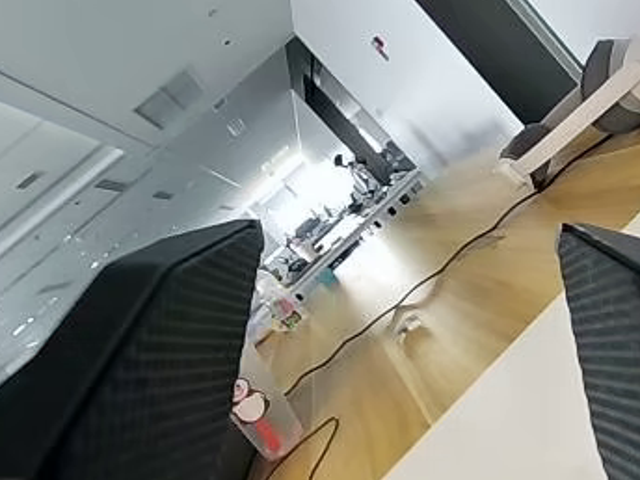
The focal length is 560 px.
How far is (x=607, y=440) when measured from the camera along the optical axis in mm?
81

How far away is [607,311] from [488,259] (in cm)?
65.6

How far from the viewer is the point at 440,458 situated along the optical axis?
405 mm

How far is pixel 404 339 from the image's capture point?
2.366 ft

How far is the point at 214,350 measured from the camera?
0.090 metres

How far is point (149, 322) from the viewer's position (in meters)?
0.073

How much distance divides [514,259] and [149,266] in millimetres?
604

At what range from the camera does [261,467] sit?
29.56 inches

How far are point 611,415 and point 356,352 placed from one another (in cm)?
79.3

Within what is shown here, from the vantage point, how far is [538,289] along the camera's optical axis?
50.8cm

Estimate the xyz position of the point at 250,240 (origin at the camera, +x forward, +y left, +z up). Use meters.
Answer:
(0.102, 0.012, 0.000)

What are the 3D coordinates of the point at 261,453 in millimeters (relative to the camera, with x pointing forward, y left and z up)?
(730, 67, -260)

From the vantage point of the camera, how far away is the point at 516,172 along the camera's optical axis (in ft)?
2.419

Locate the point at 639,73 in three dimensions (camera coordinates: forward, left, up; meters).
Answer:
(0.599, -0.372, 0.195)

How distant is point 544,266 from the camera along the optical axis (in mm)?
542
